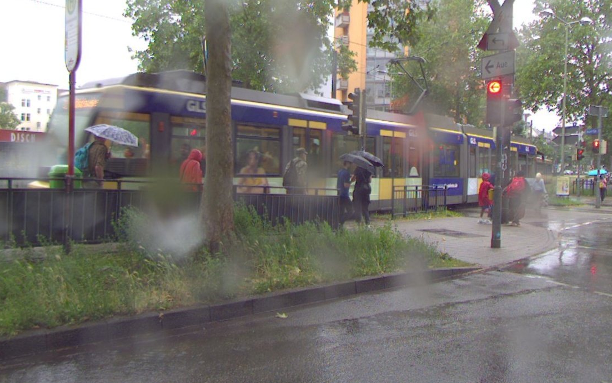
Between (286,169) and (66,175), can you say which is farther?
(286,169)

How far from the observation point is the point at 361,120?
14.4 metres

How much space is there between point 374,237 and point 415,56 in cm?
4600

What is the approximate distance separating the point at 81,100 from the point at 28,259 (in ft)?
14.6

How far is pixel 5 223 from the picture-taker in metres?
6.71

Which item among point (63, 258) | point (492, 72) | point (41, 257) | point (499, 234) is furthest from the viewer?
point (499, 234)

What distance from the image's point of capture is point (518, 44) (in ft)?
34.2

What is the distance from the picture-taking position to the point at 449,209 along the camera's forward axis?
61.7ft

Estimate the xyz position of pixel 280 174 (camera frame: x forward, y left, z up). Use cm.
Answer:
(1108, 53, 34)

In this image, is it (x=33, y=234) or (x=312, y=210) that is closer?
(x=33, y=234)

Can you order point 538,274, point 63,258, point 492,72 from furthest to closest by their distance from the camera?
point 492,72 > point 538,274 > point 63,258

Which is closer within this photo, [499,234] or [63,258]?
[63,258]

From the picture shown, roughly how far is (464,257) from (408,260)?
1120 mm

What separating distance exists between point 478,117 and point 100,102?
7356 mm

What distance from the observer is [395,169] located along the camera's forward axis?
59.1ft

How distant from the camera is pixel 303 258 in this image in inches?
294

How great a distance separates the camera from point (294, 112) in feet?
46.4

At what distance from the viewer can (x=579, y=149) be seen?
120ft

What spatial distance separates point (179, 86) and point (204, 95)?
497 cm

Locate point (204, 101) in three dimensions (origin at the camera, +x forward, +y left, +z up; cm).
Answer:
(700, 131, 112)

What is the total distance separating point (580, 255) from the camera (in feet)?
121

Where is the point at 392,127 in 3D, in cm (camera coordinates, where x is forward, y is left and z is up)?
(1779, -282, 201)

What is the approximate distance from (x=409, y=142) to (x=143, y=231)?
13623 mm
